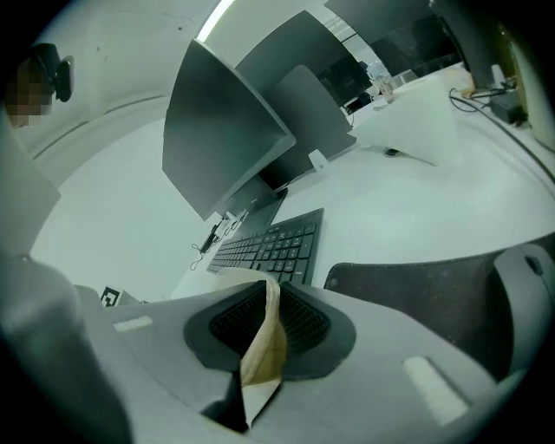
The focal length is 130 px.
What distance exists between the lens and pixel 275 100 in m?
0.256

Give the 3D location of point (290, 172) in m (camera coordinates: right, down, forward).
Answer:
(0.044, -0.154, 0.412)

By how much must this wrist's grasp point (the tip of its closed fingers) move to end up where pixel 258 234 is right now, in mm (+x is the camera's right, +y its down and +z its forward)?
(-33, -19, 185)

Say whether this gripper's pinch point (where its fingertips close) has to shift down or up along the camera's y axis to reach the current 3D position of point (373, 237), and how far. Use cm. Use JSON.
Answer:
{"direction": "up", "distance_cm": 3.3}

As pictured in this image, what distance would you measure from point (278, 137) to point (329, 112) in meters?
0.173

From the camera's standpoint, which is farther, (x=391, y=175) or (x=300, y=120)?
(x=300, y=120)

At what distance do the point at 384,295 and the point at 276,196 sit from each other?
360mm

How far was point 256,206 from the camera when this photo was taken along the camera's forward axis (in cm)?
45.9

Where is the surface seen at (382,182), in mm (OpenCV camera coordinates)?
(158, -55, 161)

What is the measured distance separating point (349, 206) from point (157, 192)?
5.442 feet

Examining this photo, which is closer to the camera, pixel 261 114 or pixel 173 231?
pixel 261 114

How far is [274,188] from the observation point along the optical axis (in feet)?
1.592

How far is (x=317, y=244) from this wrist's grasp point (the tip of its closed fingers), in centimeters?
8.2

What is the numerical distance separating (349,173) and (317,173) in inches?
4.83

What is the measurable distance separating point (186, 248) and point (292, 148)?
1.355 metres

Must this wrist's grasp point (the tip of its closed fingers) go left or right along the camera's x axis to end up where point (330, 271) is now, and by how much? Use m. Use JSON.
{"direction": "right", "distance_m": 0.065}

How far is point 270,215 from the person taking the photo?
1.157ft

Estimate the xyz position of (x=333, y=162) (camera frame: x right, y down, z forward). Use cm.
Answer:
(15.5, -15.5, 32.6)

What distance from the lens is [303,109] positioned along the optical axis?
256 millimetres

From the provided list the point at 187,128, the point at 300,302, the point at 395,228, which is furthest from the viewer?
the point at 187,128

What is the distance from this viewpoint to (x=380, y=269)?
0.095 meters

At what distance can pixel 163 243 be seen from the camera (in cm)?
103.6

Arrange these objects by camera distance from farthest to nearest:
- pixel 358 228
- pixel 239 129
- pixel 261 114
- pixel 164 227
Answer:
pixel 164 227 > pixel 239 129 > pixel 261 114 > pixel 358 228

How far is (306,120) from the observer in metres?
0.273

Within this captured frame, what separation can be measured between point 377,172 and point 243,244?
32.1 centimetres

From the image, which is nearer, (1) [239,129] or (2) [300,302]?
(2) [300,302]

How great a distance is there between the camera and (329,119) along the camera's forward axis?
253mm
